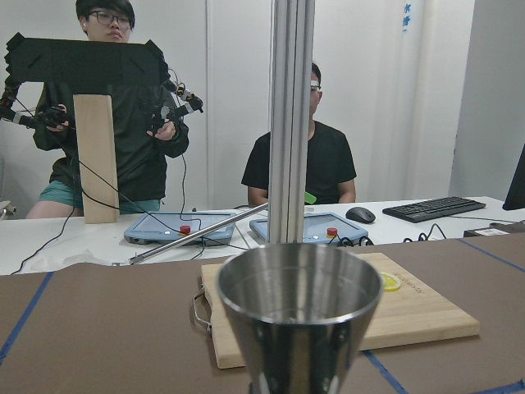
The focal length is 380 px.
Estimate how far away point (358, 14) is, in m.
2.651
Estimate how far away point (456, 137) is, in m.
2.295
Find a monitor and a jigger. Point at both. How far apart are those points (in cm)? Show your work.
Monitor: pixel (511, 203), depth ≈ 95.8 cm
Jigger: pixel (299, 301), depth ≈ 15.3 cm
Difference across the image ≈ 61.2 cm
Depth difference = 95.8 − 15.3 = 80.5 cm
Straight-line distance = √(difference across the image² + depth difference²) = √(61.2² + 80.5²) = 101.1 cm
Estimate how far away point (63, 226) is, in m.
1.088
